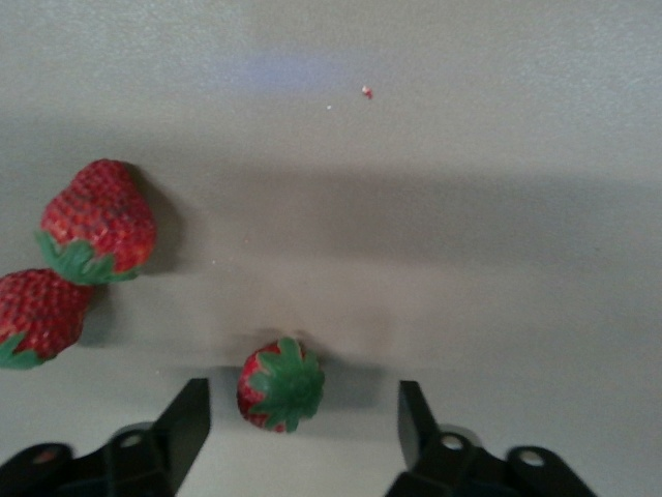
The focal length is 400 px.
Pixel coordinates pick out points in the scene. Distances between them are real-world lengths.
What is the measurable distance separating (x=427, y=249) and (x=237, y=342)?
0.260 feet

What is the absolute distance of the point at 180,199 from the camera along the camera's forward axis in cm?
13.6

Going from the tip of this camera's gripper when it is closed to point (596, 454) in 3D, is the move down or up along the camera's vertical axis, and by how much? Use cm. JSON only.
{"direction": "down", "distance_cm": 2.7}

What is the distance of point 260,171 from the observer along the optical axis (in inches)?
5.20

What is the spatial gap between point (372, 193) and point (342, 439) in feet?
0.34

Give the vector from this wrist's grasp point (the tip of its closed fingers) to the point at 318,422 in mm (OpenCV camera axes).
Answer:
(4, 12, 1)

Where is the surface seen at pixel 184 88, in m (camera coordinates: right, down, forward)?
(-0.046, -0.050, 0.124)

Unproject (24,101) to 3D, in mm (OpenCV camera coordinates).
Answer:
(-98, -47, 126)

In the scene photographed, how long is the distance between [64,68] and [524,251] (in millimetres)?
161

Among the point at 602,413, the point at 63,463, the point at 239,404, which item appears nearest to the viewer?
the point at 63,463

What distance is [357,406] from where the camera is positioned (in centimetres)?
16.2

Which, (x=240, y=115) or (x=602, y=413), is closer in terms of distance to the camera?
(x=240, y=115)

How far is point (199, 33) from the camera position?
0.390 ft

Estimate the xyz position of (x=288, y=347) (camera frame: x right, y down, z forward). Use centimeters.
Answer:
(-1.7, 3.6, 14.7)

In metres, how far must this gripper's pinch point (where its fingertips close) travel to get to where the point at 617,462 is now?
0.14

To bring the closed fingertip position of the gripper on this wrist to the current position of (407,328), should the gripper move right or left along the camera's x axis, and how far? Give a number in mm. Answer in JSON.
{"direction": "right", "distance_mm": 38}

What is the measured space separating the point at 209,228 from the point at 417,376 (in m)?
0.10

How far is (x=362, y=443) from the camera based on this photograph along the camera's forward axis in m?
0.17

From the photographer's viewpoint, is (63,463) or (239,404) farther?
(239,404)

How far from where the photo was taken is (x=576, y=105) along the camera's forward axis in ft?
0.41

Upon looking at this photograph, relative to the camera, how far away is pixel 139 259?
123 mm

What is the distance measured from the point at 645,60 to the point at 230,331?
0.16 metres

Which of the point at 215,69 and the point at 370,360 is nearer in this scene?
the point at 215,69

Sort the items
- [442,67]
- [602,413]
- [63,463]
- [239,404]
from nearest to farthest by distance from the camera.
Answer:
1. [63,463]
2. [442,67]
3. [239,404]
4. [602,413]

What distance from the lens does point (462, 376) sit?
0.514ft

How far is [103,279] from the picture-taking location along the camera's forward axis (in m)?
0.12

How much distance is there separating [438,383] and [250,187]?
0.10 metres
